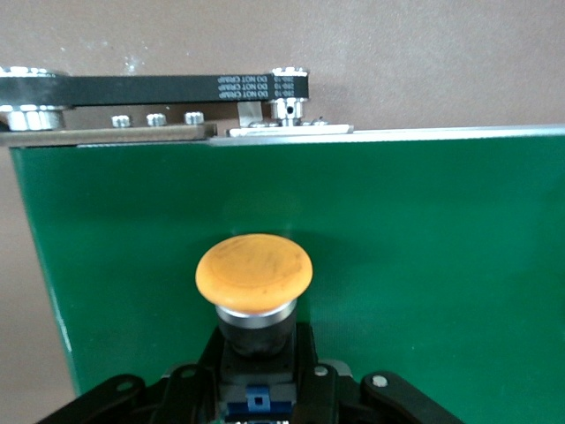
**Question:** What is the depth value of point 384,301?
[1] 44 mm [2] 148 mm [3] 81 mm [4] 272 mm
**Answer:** 2

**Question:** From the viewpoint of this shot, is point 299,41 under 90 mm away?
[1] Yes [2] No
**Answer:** 2

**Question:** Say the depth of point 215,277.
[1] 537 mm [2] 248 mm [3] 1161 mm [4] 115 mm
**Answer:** 4

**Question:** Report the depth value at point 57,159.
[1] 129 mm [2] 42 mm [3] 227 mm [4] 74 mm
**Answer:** 1

